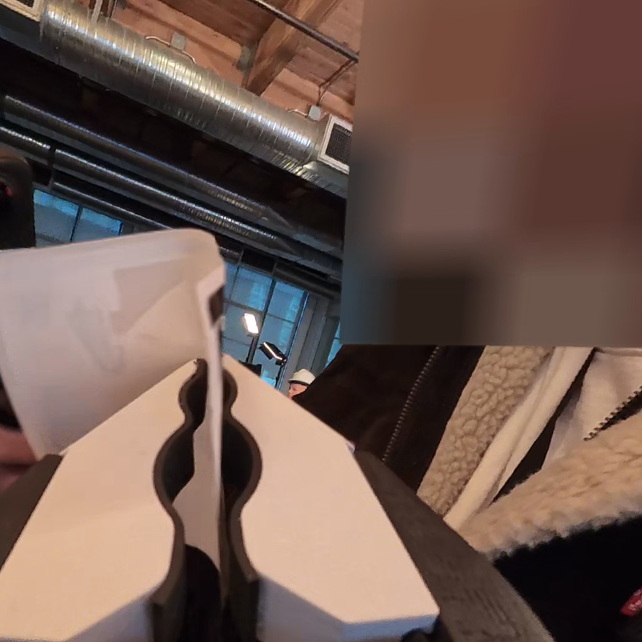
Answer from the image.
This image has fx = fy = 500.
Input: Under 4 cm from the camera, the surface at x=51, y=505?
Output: No
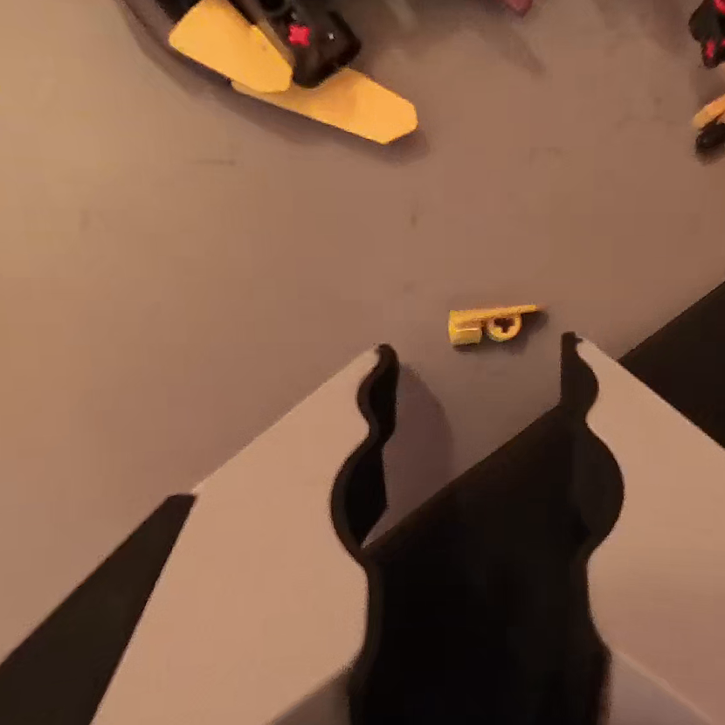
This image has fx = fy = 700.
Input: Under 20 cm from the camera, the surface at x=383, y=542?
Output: Yes
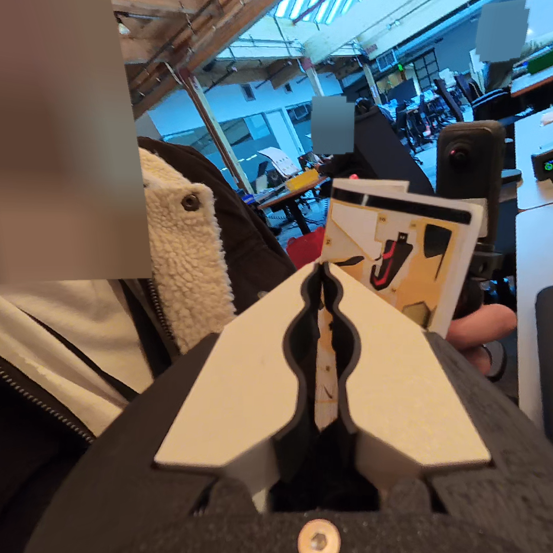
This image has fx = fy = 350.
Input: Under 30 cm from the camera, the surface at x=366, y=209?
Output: Yes
